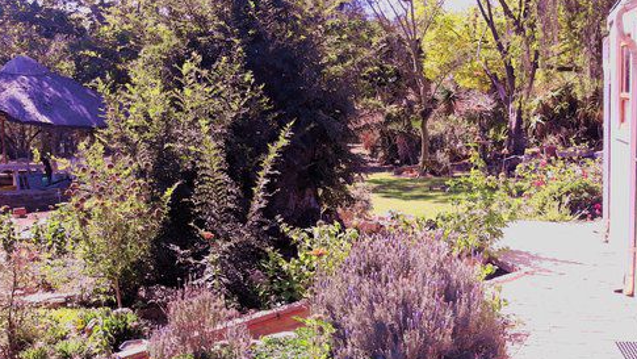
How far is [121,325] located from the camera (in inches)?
216

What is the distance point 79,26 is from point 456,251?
1732 cm

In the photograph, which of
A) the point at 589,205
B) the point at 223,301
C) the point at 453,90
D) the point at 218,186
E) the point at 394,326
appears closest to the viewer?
the point at 394,326

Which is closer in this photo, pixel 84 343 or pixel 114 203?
pixel 84 343

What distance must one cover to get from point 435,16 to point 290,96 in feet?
56.6

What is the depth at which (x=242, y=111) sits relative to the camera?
7.23 m

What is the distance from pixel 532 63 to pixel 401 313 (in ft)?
54.3

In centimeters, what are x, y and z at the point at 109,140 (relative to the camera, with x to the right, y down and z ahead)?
(-230, -43, 723)

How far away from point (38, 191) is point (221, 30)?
9.95m

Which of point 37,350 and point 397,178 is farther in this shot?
point 397,178

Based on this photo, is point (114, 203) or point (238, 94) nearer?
point (114, 203)

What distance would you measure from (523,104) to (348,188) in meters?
12.7

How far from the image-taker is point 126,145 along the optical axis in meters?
7.06

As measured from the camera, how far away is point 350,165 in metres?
8.30

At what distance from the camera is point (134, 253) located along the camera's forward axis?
6025 millimetres

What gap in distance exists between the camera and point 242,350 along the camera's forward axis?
4763mm

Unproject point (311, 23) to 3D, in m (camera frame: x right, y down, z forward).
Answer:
(-0.08, -1.92, 8.14)

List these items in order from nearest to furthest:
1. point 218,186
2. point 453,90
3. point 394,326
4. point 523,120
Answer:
point 394,326 → point 218,186 → point 523,120 → point 453,90

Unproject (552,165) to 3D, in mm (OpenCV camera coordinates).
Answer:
(4750, -308, 13902)

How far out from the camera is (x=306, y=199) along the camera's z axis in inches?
325

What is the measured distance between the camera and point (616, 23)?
6600mm

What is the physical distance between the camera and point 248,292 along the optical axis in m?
6.30

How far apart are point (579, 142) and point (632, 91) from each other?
50.8ft
